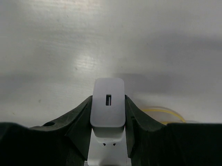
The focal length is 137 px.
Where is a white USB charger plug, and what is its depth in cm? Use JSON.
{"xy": [107, 100], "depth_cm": 13.4}
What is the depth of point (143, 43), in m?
0.176
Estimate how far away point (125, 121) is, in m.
0.121
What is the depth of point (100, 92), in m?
0.137
